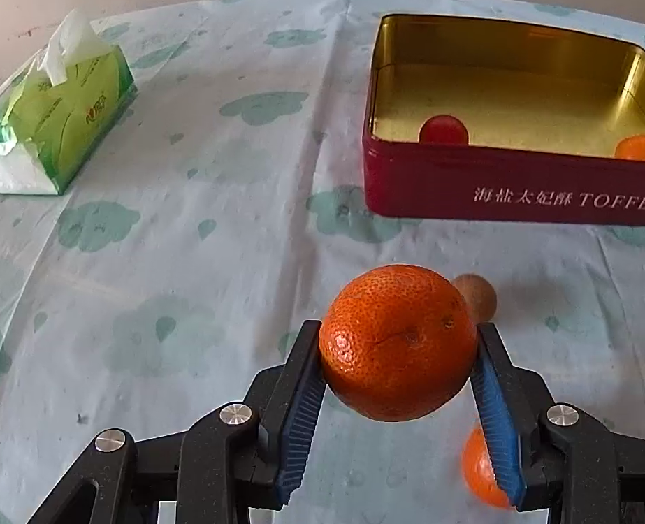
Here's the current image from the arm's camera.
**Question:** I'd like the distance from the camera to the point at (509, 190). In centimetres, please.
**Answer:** about 20.6cm

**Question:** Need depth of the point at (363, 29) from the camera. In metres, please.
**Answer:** about 0.384m

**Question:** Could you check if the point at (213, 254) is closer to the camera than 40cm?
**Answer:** yep

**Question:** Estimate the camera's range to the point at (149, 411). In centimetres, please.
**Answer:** about 18.2cm

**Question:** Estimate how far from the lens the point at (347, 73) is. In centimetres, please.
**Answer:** about 33.5cm

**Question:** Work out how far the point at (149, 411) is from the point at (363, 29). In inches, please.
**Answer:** about 15.0in

